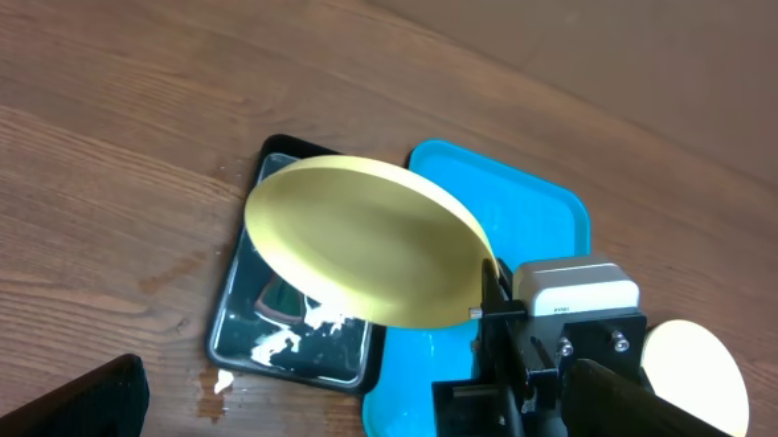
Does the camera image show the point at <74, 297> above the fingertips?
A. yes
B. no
A
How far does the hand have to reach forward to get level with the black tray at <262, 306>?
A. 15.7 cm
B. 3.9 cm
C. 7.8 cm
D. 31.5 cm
D
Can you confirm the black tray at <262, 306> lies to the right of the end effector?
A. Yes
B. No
B
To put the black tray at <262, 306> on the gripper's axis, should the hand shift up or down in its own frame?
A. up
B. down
B
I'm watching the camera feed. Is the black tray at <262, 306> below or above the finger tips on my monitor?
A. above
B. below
A
